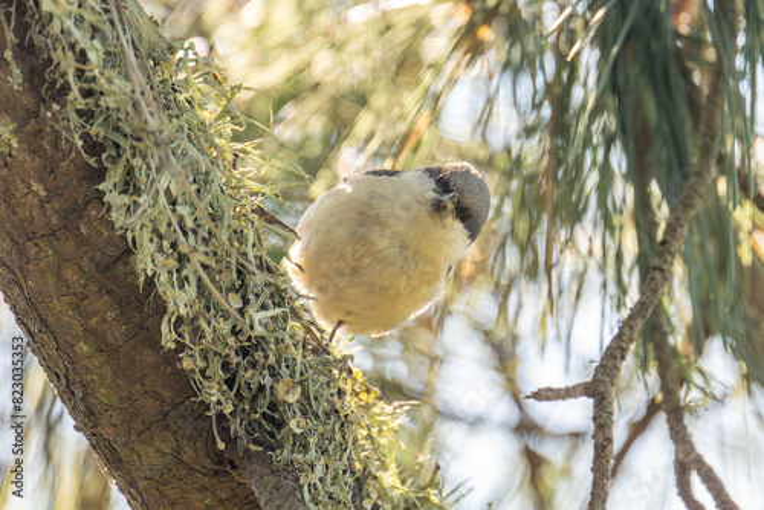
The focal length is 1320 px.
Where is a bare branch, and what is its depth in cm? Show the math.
Pixel: (561, 393)
Edges: (526, 397), (587, 390)
Size in the image = √((587 - 526)² + (397 - 390)²) = 61 px
Actual size ≈ 2.1 cm
Distance = focal length · actual size / size in the image = 1320 · 2.1 / 61 = 45.4 cm
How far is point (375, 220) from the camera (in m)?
0.583
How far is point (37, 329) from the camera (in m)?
0.448
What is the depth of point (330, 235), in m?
0.581
